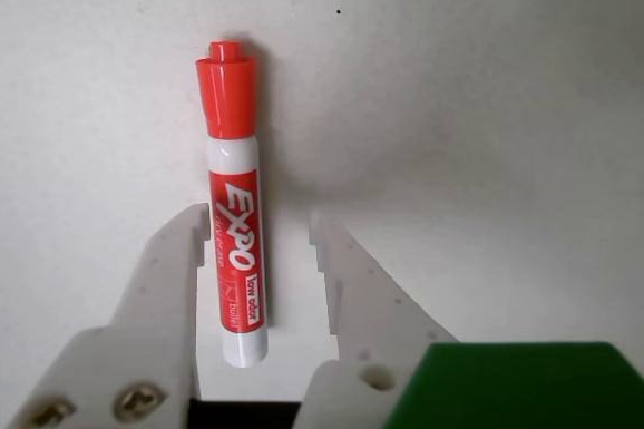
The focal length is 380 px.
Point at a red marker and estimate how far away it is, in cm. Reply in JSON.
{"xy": [226, 74], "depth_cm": 12.0}
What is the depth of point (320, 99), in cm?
14.2
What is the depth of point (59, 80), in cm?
13.0
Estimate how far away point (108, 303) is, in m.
0.172
